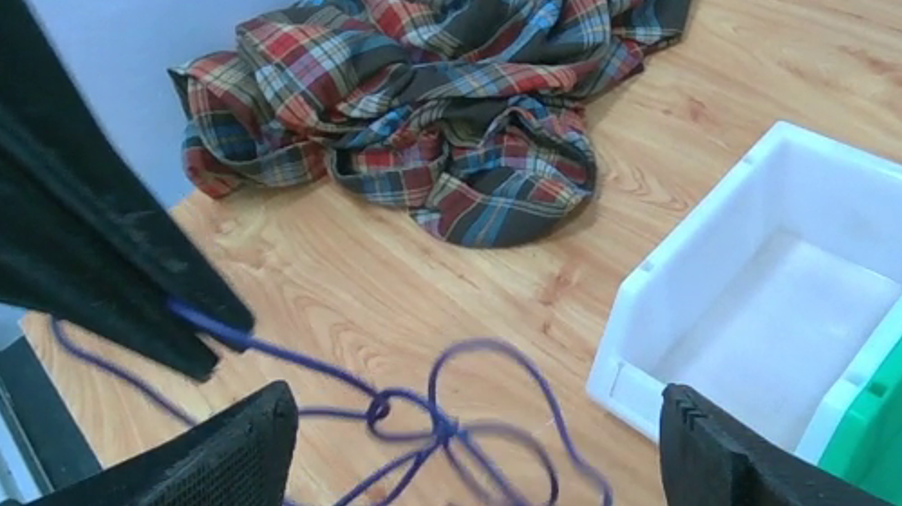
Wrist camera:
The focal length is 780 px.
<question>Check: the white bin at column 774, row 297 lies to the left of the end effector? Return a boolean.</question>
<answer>false</answer>
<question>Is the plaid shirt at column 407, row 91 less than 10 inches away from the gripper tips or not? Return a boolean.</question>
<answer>false</answer>
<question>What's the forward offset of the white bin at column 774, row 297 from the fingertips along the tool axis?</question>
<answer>217 millimeters</answer>
